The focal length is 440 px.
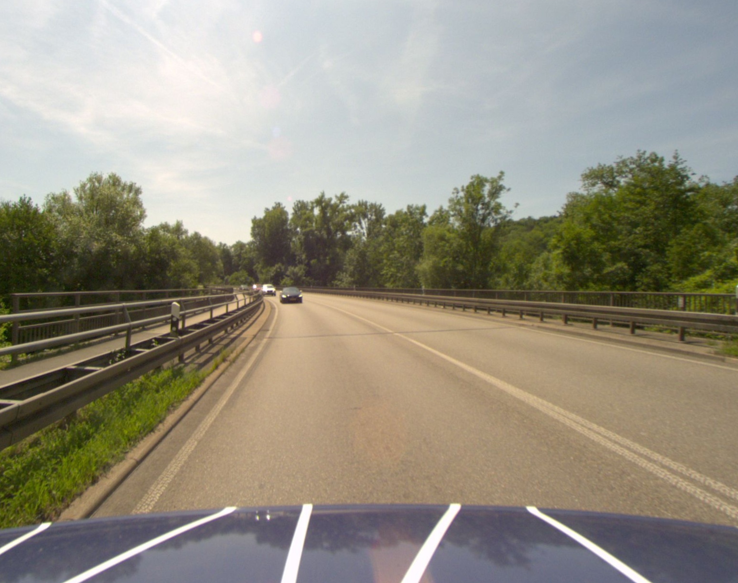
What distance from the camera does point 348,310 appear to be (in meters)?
25.1

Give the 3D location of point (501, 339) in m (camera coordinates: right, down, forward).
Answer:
(3.47, 1.30, 12.60)

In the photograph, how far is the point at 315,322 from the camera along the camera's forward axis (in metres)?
18.5

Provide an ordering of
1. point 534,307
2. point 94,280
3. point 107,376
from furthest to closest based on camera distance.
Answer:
point 94,280 → point 534,307 → point 107,376

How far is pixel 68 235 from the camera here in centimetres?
3145

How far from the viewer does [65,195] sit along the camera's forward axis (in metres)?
35.5

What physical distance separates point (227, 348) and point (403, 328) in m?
6.67

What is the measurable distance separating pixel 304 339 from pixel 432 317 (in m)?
7.80

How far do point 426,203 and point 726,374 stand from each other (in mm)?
48531

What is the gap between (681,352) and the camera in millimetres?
9639

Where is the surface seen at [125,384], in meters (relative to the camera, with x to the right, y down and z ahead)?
(-2.88, 1.10, 4.76)

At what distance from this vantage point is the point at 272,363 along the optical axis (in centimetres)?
932

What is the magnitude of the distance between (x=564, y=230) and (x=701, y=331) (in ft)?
63.8

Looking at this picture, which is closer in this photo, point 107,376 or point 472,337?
point 107,376

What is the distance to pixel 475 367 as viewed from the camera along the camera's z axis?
861 cm

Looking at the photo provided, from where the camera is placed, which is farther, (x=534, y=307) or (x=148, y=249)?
(x=148, y=249)

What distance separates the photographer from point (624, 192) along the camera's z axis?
99.6 ft

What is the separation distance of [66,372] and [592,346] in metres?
11.1

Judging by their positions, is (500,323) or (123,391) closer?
(123,391)

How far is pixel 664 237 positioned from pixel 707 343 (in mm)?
19924

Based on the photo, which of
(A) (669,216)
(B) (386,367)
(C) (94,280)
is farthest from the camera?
(C) (94,280)

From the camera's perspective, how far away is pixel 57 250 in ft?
102

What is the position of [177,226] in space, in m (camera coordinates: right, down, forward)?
(-33.86, -11.29, 72.08)
